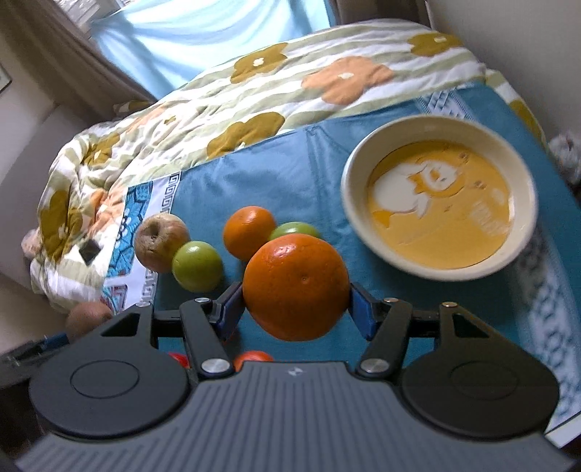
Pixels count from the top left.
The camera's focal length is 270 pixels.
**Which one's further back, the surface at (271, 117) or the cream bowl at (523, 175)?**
The surface at (271, 117).

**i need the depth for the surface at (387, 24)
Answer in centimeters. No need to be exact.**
93 centimetres.

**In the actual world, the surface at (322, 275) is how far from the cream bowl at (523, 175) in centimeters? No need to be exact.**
25 centimetres.

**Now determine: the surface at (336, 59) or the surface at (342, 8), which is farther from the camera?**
The surface at (342, 8).

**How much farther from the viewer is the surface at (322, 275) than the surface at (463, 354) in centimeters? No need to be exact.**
6 centimetres.

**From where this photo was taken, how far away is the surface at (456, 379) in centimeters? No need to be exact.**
5 centimetres.

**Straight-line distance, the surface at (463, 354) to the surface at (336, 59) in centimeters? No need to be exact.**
101 centimetres.

